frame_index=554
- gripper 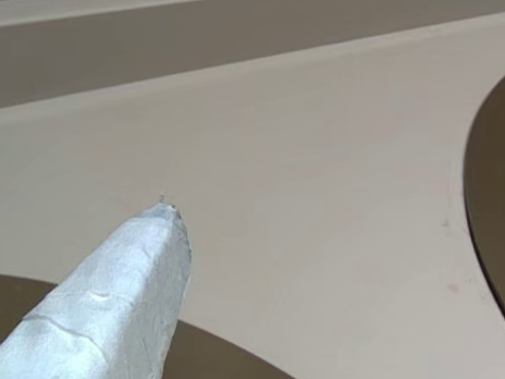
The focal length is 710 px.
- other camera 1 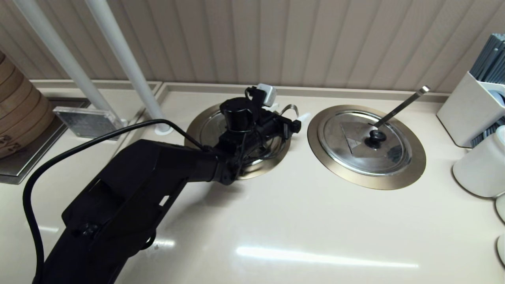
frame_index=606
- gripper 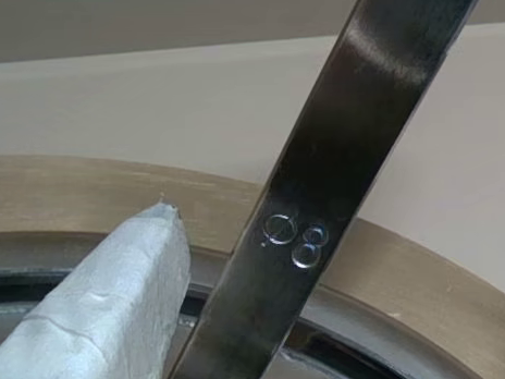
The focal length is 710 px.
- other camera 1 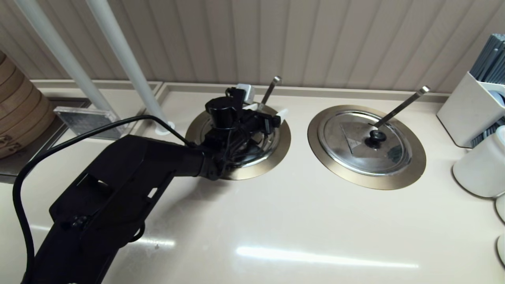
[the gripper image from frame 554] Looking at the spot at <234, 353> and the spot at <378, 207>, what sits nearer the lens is the spot at <234, 353>.
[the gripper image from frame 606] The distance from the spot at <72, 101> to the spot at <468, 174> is 12cm.
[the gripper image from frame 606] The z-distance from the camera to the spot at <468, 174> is 21cm.
